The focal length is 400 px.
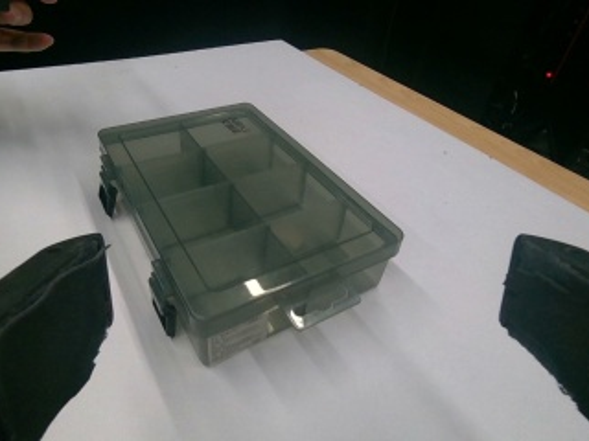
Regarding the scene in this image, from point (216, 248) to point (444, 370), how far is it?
0.145 meters

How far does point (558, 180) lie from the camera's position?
43.5 centimetres

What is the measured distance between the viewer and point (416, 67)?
4.757 feet

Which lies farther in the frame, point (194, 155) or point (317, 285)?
point (194, 155)

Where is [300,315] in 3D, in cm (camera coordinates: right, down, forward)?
(0.3, 4.9, 20.7)

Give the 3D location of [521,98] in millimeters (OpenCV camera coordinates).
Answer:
(873, -472, 1590)

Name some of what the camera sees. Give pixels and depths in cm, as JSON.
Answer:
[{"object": "box", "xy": [243, 215], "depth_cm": 27.1}]

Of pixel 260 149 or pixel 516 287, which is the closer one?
pixel 516 287

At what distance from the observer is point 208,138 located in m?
0.324

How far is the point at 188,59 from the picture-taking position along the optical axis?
0.552 m

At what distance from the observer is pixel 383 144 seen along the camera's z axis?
1.376ft

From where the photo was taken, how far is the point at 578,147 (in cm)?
145.1

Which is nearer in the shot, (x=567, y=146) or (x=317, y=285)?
(x=317, y=285)

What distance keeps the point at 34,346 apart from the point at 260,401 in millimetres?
162

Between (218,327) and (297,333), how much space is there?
63 millimetres

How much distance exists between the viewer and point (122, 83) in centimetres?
46.9

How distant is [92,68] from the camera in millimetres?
489

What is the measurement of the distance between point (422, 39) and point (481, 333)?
139.6cm
